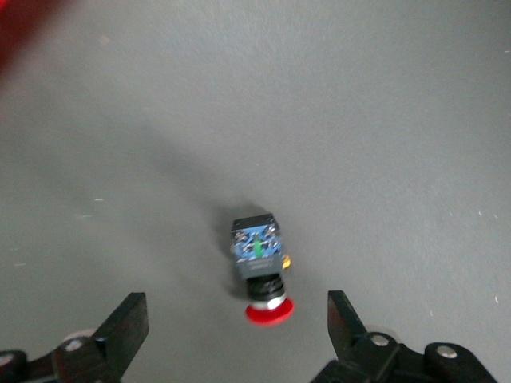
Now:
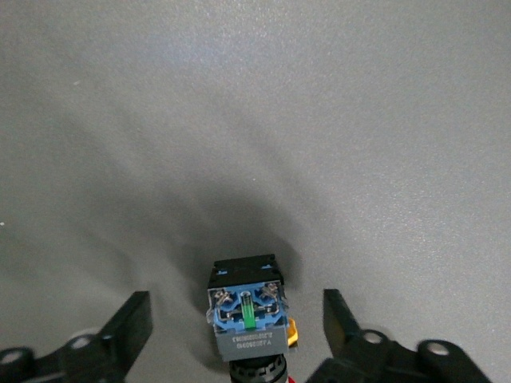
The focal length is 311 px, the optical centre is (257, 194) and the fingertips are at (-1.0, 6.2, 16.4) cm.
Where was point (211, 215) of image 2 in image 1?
[229, 187]
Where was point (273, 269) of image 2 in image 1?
[273, 220]
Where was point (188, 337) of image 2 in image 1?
[217, 274]
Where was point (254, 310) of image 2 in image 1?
[261, 244]
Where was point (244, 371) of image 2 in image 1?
[256, 284]
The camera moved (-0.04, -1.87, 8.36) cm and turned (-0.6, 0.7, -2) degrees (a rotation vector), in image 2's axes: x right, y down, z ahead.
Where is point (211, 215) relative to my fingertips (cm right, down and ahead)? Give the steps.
Same point in image 1: (229, 187)
Lens distortion: small
Without the rotation = (229, 187) rotated by (0.6, -0.7, 2) degrees = (225, 183)
Parallax in y = 183 - 215 = -32 px
Pixels from centre = 183 - 194 = -11 px
Depth = (focal length * move down - pixels from centre * move ahead) / parallax = (311 * (-1.87) - (-11) * 8.36) / (-32) = (-581.57 - (-91.96)) / (-32) = -489.61 / (-32) = 15.3 cm
Right of the camera = (x - centre x) * depth / focal length = (211 - 257) * 15.3 / 311 = -2.3 cm
Down from the camera = (y - centre y) * depth / focal length = (215 - 194) * 15.3 / 311 = 1.0 cm
Offset = (right, down, depth) - fingertips = (-2.3, 1.0, 15.3) - (-1.0, 6.2, 16.4) = (-1.3, -5.2, -1.1) cm
Between the fingers? no
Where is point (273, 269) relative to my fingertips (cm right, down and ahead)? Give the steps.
Same point in image 1: (273, 220)
Lens distortion: small
Without the rotation = (273, 220) rotated by (0.6, -0.7, 2) degrees = (268, 217)
Parallax in y = 217 - 269 = -52 px
Pixels from centre = 217 - 194 = 23 px
Depth = (focal length * move down - pixels from centre * move ahead) / parallax = (311 * (-1.87) - 23 * 8.36) / (-52) = (-581.57 - 192.28) / (-52) = -773.85 / (-52) = 14.9 cm
Right of the camera = (x - centre x) * depth / focal length = (273 - 257) * 14.9 / 311 = 0.8 cm
Down from the camera = (y - centre y) * depth / focal length = (269 - 194) * 14.9 / 311 = 3.6 cm
Offset = (right, down, depth) - fingertips = (0.8, 3.6, 14.9) - (-1.0, 6.2, 16.4) = (1.8, -2.6, -1.5) cm
Between the fingers? no
